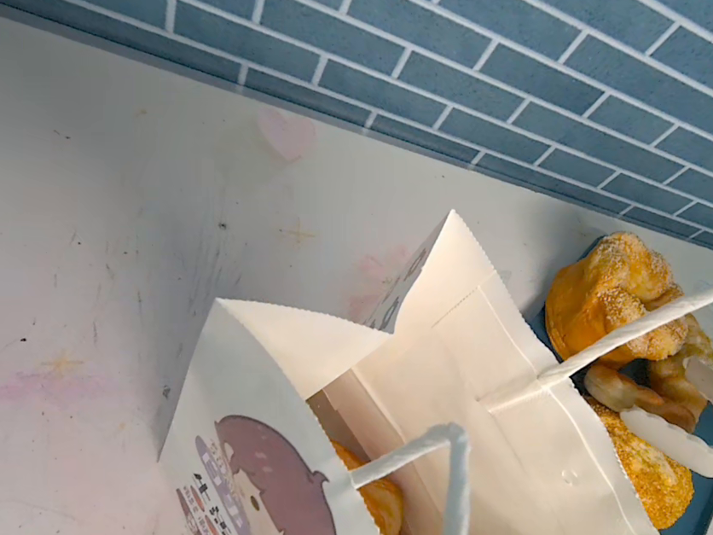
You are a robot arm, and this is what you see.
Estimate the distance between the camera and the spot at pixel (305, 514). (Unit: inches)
6.2 inches
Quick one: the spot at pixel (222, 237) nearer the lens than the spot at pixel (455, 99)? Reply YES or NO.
YES
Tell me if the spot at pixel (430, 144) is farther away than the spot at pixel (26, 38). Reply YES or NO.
YES
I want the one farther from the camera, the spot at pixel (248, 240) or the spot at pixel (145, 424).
The spot at pixel (248, 240)
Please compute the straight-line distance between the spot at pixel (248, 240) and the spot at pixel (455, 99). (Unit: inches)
9.5 inches
